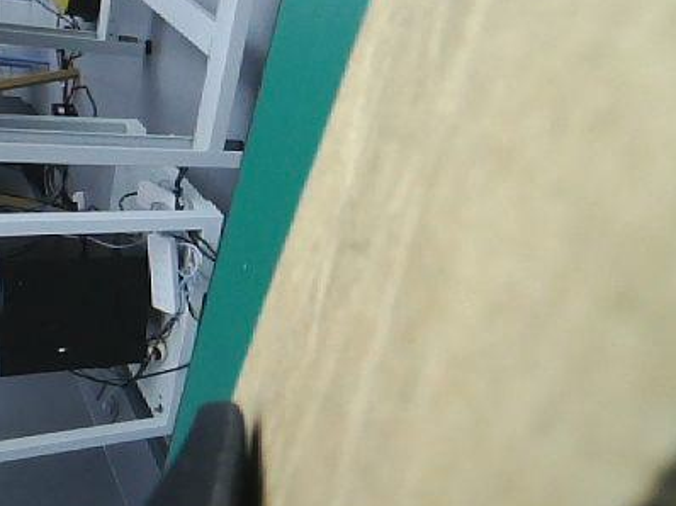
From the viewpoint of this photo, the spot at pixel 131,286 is 2.84 m away.
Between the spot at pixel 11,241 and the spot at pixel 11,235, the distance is 0.16 m.
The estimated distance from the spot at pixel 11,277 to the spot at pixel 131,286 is 0.42 m.
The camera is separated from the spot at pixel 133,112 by 3.65 m.
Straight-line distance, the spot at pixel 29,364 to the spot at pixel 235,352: 2.38 m.
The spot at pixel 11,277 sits 2.58 m from the camera.
